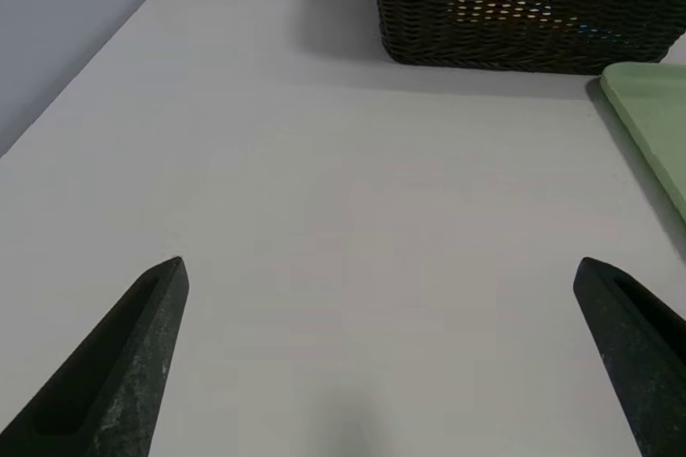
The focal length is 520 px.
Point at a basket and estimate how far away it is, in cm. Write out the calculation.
Location: (572, 37)
Edge pixels: (382, 37), (678, 37)
Size in the image = 678 − 382 = 296 px
Actual size ≈ 23.3 cm
Distance = focal length × actual size / size in the image = 520 × 23.3 / 296 = 40.9 cm
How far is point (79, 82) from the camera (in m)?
0.42
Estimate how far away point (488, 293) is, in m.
0.27
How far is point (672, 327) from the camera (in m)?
0.09
